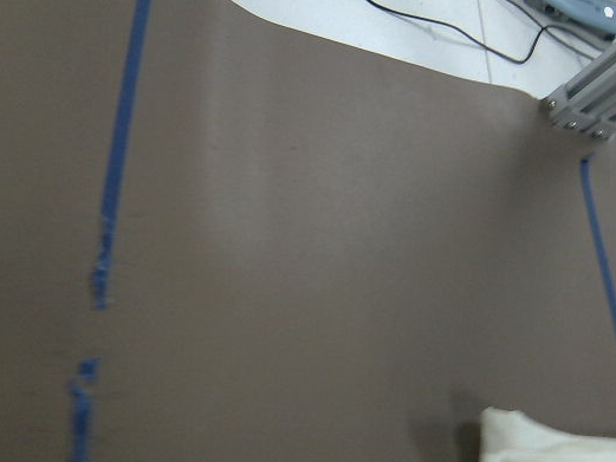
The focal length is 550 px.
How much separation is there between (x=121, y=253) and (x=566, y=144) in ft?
1.345

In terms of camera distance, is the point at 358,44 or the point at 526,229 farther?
the point at 358,44

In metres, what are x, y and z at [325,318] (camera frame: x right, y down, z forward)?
(0.012, 0.057, 0.360)

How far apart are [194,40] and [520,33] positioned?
1.677 ft

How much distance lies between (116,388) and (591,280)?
37.8cm

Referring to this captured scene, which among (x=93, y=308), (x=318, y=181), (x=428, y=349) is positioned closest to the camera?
(x=93, y=308)

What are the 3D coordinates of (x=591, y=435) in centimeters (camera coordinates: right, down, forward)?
(20.3, 14.7, 39.7)

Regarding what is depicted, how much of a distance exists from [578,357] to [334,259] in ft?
0.676

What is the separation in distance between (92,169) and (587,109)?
1.377ft

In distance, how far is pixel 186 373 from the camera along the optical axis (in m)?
0.313

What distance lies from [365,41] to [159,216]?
1.270 feet

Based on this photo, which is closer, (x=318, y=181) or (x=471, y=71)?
(x=318, y=181)

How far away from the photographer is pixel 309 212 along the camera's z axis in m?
0.389

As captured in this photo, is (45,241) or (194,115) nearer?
(45,241)

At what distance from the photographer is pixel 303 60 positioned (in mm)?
446

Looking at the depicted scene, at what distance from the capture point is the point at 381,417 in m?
0.345

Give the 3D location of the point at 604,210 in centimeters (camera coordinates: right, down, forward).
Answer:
(26.3, -1.7, 50.2)

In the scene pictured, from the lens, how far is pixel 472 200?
45.0 centimetres

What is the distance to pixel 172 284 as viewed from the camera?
33.2 cm

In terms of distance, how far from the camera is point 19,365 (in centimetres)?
28.4

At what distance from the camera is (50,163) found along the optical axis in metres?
0.336

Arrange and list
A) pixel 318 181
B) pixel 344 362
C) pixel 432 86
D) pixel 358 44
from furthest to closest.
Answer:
pixel 358 44 → pixel 432 86 → pixel 318 181 → pixel 344 362

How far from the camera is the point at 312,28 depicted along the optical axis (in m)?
0.611
